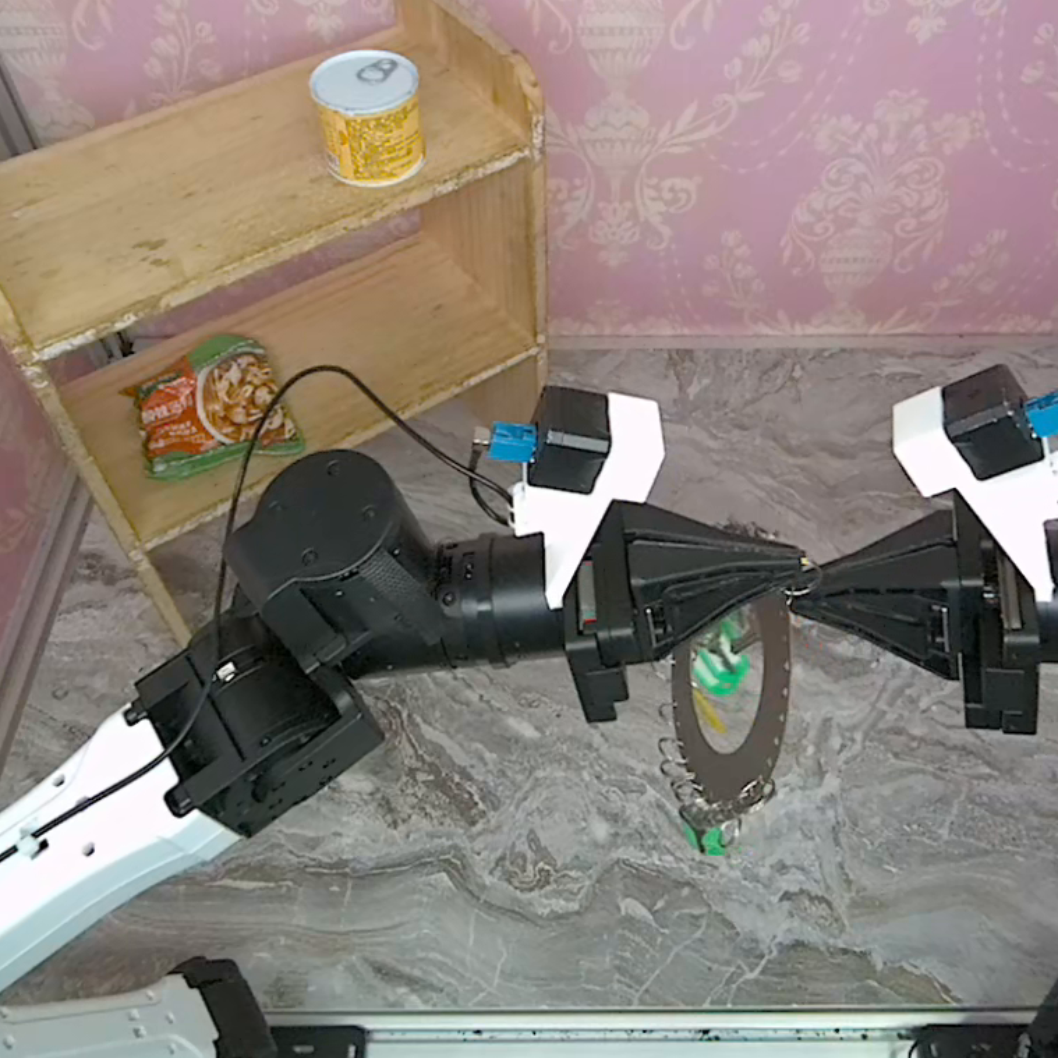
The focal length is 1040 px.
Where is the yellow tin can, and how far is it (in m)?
(370, 106), 0.701 m
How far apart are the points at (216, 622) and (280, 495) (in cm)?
10.4
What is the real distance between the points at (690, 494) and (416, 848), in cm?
45.2
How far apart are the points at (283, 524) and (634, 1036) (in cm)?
58.7
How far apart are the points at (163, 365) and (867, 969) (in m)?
0.765
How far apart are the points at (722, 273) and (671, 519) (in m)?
0.799
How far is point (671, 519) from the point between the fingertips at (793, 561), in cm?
5.8
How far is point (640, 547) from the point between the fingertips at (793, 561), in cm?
7.2
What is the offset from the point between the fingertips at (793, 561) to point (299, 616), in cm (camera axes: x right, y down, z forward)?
-20.2, 1.5, -5.8
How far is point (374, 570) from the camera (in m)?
0.386
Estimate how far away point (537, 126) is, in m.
0.771
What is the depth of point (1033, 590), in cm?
40.7
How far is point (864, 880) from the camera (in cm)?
83.8
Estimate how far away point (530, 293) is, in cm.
89.8
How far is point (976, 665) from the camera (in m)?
0.441
